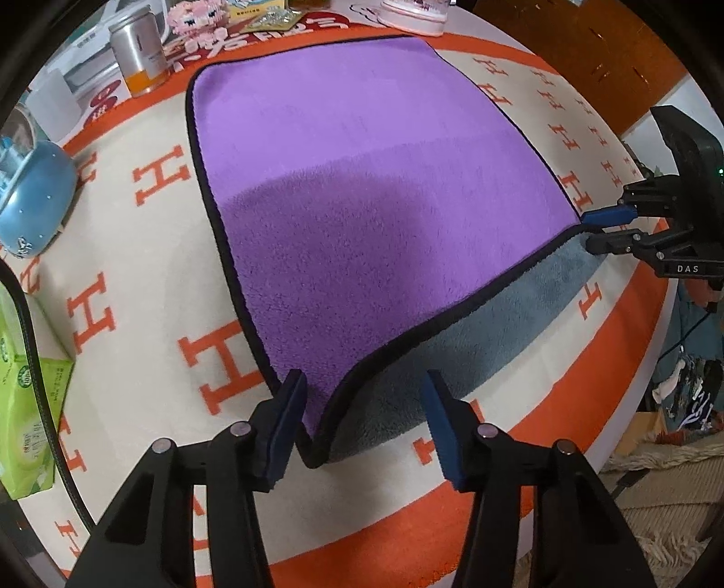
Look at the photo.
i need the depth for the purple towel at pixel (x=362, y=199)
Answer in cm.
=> Close to 15.9 centimetres.
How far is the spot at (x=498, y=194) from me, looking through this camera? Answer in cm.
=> Approximately 18.1 centimetres.
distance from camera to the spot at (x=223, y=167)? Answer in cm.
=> 15.0 centimetres or so.
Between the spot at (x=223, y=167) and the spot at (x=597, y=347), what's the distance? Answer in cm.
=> That's roughly 31.8 centimetres.
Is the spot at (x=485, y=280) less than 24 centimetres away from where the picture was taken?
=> yes
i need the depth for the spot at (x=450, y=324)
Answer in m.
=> Roughly 0.140 metres.
